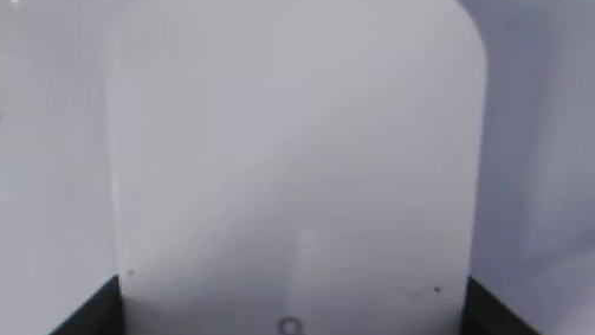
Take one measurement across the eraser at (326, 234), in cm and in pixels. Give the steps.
Real span: about 6.0 cm
Edge pixels: (117, 234), (471, 234)
Span in pixels = 471 - 117 = 354 px
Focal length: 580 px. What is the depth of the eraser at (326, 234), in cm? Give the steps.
Depth = focal length * real span / span in pixels = 580 * 6.0 / 354 = 9.8 cm
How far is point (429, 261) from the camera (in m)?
0.100
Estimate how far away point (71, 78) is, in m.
0.131
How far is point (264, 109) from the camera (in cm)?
9.3
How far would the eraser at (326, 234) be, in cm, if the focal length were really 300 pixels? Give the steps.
Depth = focal length * real span / span in pixels = 300 * 6.0 / 354 = 5.1 cm
